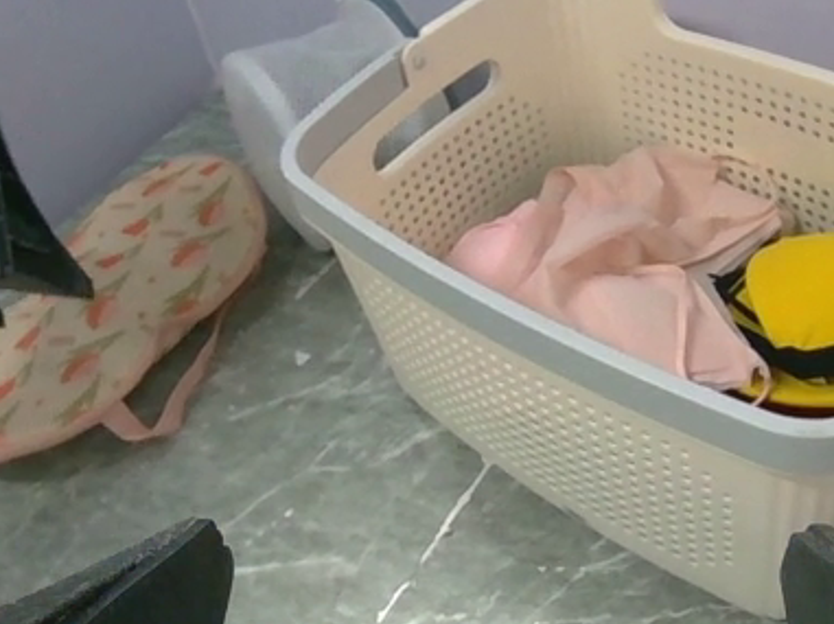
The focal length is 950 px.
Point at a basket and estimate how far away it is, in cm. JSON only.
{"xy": [695, 474], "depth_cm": 43.1}
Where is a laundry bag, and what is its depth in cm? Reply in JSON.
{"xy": [36, 379], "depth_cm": 64.5}
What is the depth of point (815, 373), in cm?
48.2
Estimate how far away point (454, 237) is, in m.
0.657
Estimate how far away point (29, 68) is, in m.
0.811
